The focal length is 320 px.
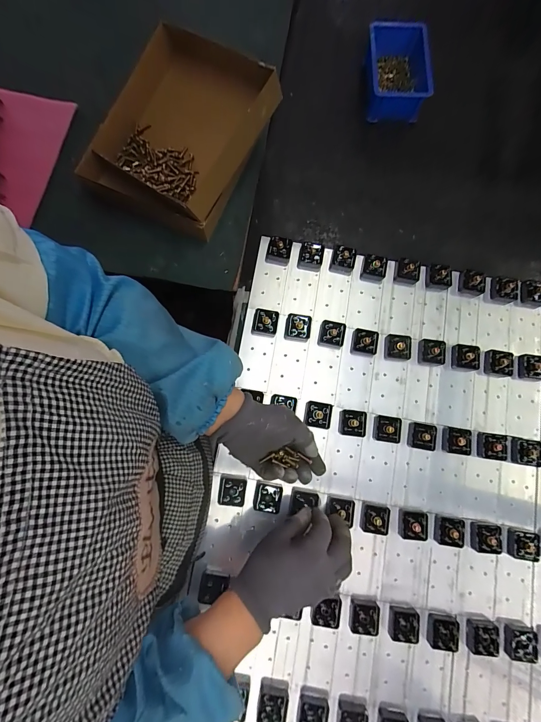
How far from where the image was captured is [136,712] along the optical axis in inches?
9.74

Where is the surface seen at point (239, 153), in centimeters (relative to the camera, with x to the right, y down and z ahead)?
(-4.4, -29.0, 44.3)

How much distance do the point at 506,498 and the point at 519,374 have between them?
0.183m

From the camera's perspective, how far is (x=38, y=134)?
57.0cm

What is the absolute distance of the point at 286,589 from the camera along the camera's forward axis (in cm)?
32.8

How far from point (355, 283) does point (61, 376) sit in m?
0.428

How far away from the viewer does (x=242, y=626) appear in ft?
1.028

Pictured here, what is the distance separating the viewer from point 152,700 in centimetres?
25.9

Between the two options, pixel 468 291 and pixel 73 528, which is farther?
pixel 468 291

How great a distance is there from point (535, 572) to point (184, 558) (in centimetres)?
46.9

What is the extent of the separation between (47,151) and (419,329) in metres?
0.724

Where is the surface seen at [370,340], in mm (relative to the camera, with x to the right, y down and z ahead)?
(146, -29, 462)

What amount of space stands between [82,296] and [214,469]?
0.277 meters

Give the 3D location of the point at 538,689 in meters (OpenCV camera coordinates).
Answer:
(0.349, 0.427, 0.411)

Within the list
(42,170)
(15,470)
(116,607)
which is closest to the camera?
(15,470)

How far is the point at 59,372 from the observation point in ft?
0.613

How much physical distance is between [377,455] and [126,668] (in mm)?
354

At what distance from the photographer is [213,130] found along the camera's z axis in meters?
0.645

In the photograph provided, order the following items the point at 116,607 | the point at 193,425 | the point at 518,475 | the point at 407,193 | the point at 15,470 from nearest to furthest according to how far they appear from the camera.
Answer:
1. the point at 15,470
2. the point at 116,607
3. the point at 193,425
4. the point at 518,475
5. the point at 407,193

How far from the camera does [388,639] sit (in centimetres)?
41.2

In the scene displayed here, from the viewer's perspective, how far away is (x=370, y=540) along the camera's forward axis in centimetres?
43.2

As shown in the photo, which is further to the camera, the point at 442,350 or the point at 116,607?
the point at 442,350

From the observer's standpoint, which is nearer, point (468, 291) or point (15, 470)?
point (15, 470)
